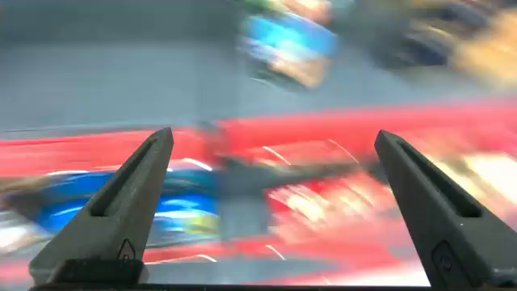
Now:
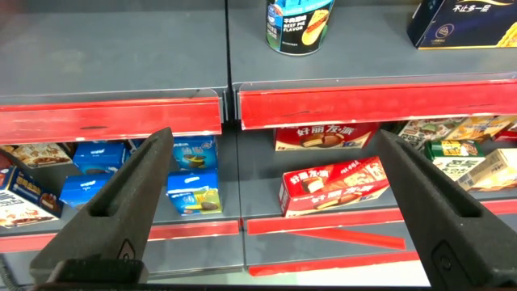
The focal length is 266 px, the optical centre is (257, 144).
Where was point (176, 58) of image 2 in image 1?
[165, 91]
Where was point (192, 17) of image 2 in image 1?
[180, 50]
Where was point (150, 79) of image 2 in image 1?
[139, 113]
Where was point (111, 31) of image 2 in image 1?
[100, 65]
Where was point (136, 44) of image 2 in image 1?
[125, 77]
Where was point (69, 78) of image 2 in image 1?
[58, 113]
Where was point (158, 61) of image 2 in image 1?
[147, 94]
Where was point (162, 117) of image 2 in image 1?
hidden
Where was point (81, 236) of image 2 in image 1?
on the gripper
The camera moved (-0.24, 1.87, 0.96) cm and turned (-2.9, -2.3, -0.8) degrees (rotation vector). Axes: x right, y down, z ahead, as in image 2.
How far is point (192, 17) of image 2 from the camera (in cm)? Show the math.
Match in image 1: (180, 50)
Lens distortion: small
Corrected for the turn = (180, 50) rotated by (2.9, 2.3, 0.8) degrees = (191, 35)
Disparity in y = 35 - 17 = 18 px
Pixels from centre = 35 - 144 = -109 px
Depth = (focal length * move down - pixels from centre * move ahead) / disparity = (266 * 1.87 - (-109) * 0.96) / 18 = (497.42 - (-104.64)) / 18 = 602.06 / 18 = 33.4 cm
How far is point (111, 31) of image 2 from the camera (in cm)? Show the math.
Match in image 1: (100, 65)
Lens distortion: small
Corrected for the turn = (100, 65) rotated by (2.9, 2.3, 0.8) degrees = (113, 50)
Disparity in y = 50 - 31 = 19 px
Pixels from centre = 50 - 144 = -94 px
Depth = (focal length * move down - pixels from centre * move ahead) / disparity = (266 * 1.87 - (-94) * 0.96) / 19 = (497.42 - (-90.24)) / 19 = 587.66 / 19 = 30.9 cm
